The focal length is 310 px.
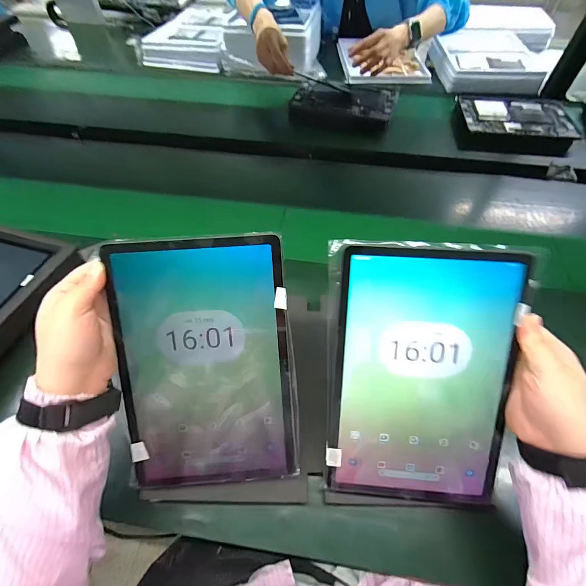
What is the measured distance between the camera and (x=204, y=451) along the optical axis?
333 mm

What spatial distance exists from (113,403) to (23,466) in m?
0.070

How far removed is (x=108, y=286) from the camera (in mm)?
293

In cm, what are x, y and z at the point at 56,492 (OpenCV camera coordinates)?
(-18.7, 15.8, 25.3)

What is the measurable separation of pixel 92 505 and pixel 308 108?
2.794 ft

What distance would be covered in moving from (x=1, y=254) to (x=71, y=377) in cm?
45.4

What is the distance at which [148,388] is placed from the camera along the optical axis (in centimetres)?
31.3

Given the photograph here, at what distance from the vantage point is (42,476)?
250 mm

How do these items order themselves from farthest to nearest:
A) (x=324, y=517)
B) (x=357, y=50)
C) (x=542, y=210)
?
(x=357, y=50)
(x=542, y=210)
(x=324, y=517)

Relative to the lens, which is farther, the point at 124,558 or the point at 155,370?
the point at 124,558

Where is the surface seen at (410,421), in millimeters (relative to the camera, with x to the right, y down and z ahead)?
(117, 128, 311)

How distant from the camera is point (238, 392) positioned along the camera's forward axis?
318mm

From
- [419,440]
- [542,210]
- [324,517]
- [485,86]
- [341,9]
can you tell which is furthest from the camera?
[341,9]

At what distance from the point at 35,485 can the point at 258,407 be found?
0.603ft

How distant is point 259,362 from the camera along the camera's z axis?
1.028 feet

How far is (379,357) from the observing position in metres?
0.299

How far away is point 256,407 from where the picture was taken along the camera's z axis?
323mm

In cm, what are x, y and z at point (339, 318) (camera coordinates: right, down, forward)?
(4.4, 2.4, 29.4)

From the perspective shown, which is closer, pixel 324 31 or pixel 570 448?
pixel 570 448

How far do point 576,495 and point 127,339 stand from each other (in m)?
0.399

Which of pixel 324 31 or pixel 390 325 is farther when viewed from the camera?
pixel 324 31

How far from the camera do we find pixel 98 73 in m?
1.011

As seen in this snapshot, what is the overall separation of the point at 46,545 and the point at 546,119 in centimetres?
113.5
